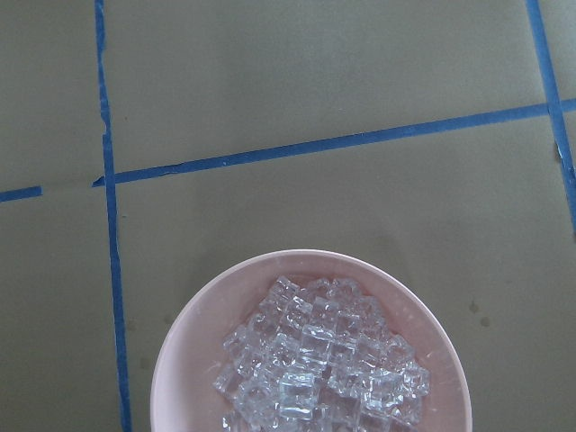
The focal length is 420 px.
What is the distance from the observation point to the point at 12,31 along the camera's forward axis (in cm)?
43.5

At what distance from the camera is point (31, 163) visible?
1.364 ft

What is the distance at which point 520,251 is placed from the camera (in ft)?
1.14

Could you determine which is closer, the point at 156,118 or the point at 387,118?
the point at 387,118

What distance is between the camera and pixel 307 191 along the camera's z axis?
0.38 metres

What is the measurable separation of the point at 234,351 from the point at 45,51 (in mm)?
359

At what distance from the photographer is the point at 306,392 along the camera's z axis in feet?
1.02

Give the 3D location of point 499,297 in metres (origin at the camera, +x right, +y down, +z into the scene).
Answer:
(0.175, 0.069, 0.345)

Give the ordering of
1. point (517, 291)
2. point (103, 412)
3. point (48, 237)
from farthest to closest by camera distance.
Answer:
point (48, 237), point (103, 412), point (517, 291)

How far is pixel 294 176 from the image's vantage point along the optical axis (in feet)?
1.24

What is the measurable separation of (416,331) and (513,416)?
131 mm

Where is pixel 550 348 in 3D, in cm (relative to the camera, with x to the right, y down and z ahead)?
(21.2, 10.9, 33.6)

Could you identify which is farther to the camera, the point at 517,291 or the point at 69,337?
the point at 69,337

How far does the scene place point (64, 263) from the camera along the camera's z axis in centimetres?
40.0

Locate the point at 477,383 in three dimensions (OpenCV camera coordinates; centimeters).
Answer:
(15.4, 13.9, 34.0)

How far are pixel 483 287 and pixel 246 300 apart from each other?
198 millimetres

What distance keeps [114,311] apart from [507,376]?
346mm

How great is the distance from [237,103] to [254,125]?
27mm

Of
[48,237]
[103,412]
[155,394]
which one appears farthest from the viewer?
[48,237]

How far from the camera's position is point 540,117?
35.6cm

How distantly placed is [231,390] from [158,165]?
0.700 feet

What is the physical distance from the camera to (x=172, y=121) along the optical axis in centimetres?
40.0

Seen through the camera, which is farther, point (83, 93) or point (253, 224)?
point (83, 93)
